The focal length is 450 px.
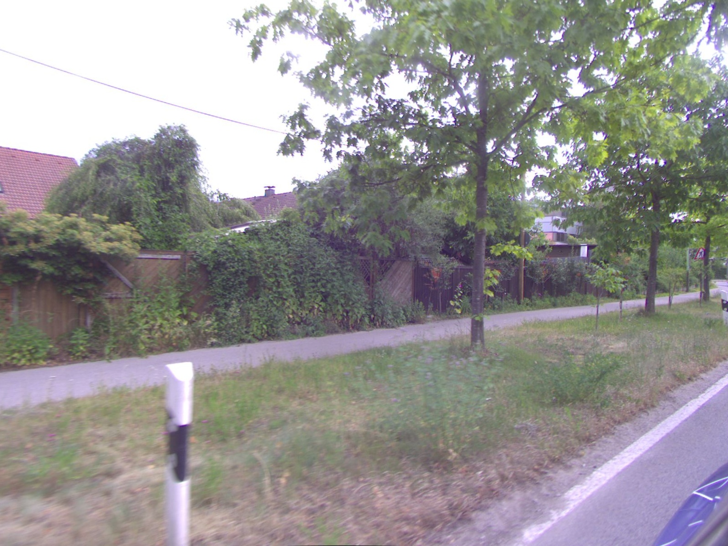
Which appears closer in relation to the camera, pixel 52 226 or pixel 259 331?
pixel 52 226

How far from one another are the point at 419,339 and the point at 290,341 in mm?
2677

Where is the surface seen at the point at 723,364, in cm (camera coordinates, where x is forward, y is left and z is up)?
(714, -545, -133)

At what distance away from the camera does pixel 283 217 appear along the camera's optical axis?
1182 cm

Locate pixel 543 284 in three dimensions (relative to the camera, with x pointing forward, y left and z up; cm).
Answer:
(2069, -805, -48)

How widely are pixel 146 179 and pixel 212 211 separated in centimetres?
263

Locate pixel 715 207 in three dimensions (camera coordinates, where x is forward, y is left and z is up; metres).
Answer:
(14.03, -10.54, 1.89)

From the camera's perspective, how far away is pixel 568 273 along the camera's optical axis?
21.4 metres

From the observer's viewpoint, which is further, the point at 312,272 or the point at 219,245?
the point at 312,272

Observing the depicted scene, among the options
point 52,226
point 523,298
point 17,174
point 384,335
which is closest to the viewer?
point 52,226

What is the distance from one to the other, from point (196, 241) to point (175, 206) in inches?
89.0

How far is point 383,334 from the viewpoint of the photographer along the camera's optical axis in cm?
1072

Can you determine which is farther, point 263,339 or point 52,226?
point 263,339

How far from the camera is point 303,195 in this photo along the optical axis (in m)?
8.38

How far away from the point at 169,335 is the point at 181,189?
4693 mm

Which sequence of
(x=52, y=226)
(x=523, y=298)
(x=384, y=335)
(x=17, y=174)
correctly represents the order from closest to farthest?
(x=52, y=226), (x=384, y=335), (x=523, y=298), (x=17, y=174)

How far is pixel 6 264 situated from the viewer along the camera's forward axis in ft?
24.5

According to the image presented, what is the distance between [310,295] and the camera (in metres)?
11.7

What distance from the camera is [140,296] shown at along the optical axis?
8.96 m

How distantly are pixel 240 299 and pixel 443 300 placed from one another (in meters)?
7.94

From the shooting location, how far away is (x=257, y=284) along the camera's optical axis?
10550 millimetres

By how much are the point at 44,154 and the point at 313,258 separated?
2558 cm

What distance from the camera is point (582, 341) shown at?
8.47 m
